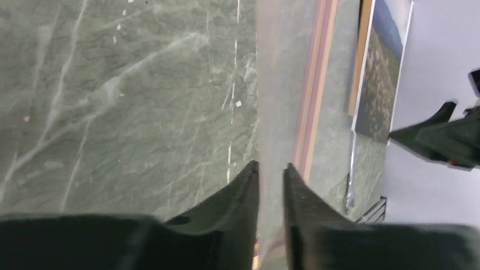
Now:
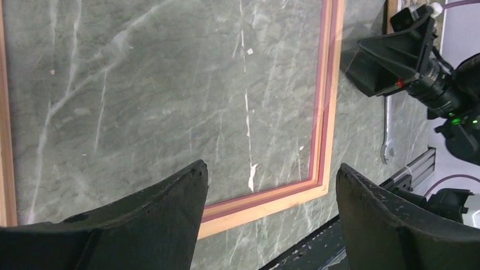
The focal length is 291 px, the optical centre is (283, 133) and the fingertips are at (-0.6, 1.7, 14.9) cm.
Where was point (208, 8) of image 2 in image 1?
[204, 59]
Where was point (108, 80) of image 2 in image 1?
[90, 130]
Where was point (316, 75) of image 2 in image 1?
[296, 130]
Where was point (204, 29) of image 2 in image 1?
[198, 79]
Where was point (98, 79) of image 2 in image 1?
[80, 128]
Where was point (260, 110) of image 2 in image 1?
[241, 162]
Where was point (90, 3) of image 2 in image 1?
[85, 46]
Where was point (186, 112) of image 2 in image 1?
[169, 166]
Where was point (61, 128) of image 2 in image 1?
[25, 185]
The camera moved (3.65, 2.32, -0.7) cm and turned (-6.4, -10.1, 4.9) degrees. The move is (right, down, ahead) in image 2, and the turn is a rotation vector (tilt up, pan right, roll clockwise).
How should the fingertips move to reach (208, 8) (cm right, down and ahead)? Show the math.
Same point in image 1: (204, 59)
Lens distortion: small
Without the rotation = (204, 59) rotated by (6.4, 10.1, -4.9) degrees = (248, 31)
Parallax in x = 248 - 208 = 40 px
Pixels from centre = 248 - 283 = -35 px
Depth = (focal length * move right - pixels from centre * move ahead) / parallax = (291 * 3.65 - (-35) * (-0.7)) / 40 = (1062.15 - 24.5) / 40 = 1037.65 / 40 = 25.9 cm
Right of the camera: about -6.8 cm
Down from the camera: about -11.3 cm
From the fingertips = (right, down, depth) - fingertips = (-6.8, -11.3, 25.9) - (-0.6, 1.7, 14.9) = (-6.2, -13.0, 11.0) cm
Would closing now pinch that exact spot? no
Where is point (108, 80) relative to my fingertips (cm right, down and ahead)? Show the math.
Same point in image 1: (90, 130)
Lens distortion: small
Without the rotation = (90, 130) rotated by (6.4, 10.1, -4.9) degrees = (155, 112)
Parallax in x = 155 - 108 = 47 px
Pixels from centre = 155 - 283 = -128 px
Depth = (focal length * move right - pixels from centre * move ahead) / parallax = (291 * 3.65 - (-128) * (-0.7)) / 47 = (1062.15 - 89.6) / 47 = 972.55 / 47 = 20.7 cm
Right of the camera: about -12.7 cm
Down from the camera: about -3.8 cm
From the fingertips = (right, down, depth) - fingertips = (-12.7, -3.8, 20.7) - (-0.6, 1.7, 14.9) = (-12.1, -5.5, 5.8) cm
Would closing now pinch that exact spot? no
